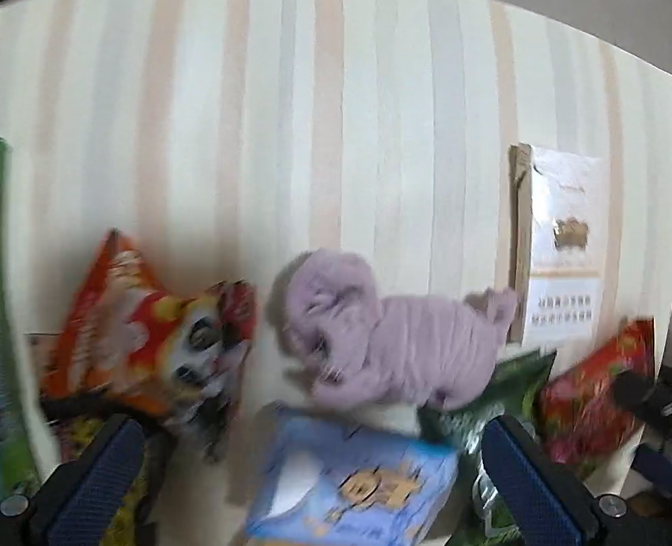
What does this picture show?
A plush toy elephant lies on a striped surface among several colorful packages, with dark gripper fingers at the bottom corners.

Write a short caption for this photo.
A gripper reaches toward a soft toy and packaged goods on a striped surface.

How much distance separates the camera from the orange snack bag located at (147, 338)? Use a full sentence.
Relative to the camera, the orange snack bag located at (147, 338) sits at a depth of 15.1 centimeters.

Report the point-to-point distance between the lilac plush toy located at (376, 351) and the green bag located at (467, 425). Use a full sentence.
The distance from the lilac plush toy located at (376, 351) to the green bag located at (467, 425) is 6.6 centimeters.

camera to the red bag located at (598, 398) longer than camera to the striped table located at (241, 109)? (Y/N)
Y

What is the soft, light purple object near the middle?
a plush toy elephant

